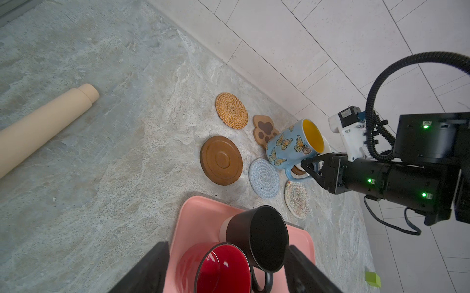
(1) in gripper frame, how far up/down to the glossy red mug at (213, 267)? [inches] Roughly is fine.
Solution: Shift 8 inches down.
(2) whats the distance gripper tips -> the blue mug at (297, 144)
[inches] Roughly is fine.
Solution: Estimated at 13 inches.
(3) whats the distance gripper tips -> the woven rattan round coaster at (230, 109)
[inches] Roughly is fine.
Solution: Estimated at 16 inches.
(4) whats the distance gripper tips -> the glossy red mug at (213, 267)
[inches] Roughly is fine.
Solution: Estimated at 9 inches.
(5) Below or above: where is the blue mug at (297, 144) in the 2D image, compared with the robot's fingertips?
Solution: In the 2D image, the blue mug at (297, 144) is above the robot's fingertips.
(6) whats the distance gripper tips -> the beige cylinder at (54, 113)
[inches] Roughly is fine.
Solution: Estimated at 11 inches.
